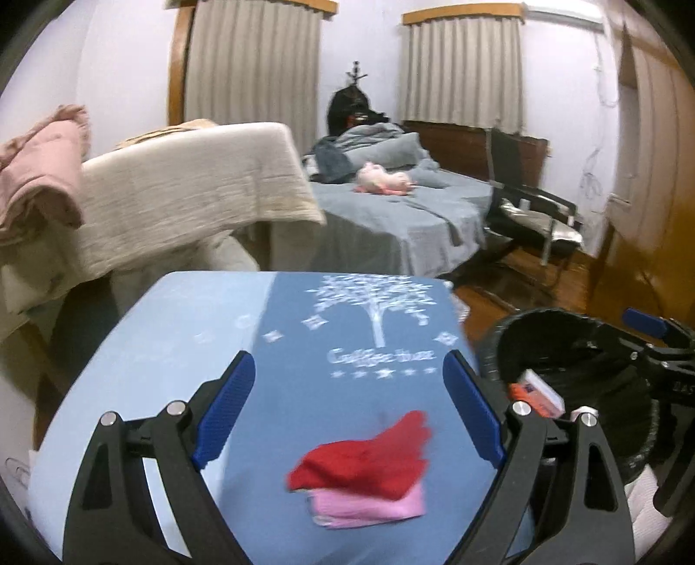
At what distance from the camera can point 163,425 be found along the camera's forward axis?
56mm

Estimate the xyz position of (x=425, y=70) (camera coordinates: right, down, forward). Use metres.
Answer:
(0.875, -2.485, 2.255)

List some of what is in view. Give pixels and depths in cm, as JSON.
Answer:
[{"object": "desk", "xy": [278, 330], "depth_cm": 36.0}]

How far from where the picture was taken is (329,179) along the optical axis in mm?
1596

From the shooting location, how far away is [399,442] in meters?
0.195

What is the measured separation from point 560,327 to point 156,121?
2.828 metres

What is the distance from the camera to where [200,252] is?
169.5 cm

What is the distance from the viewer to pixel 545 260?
994 mm

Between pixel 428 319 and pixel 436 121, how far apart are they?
9.619 ft

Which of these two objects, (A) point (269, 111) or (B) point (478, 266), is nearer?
(B) point (478, 266)

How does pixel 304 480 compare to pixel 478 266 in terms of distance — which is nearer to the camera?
pixel 304 480

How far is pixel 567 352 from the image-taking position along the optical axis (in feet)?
1.192

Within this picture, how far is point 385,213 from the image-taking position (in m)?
0.993

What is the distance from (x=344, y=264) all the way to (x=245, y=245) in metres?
1.072

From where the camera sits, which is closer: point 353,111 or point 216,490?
point 216,490

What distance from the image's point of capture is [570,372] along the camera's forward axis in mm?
351

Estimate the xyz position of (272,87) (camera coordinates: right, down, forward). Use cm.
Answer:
(-78.2, -199.5, 206.7)

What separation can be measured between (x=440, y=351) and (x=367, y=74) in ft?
11.529
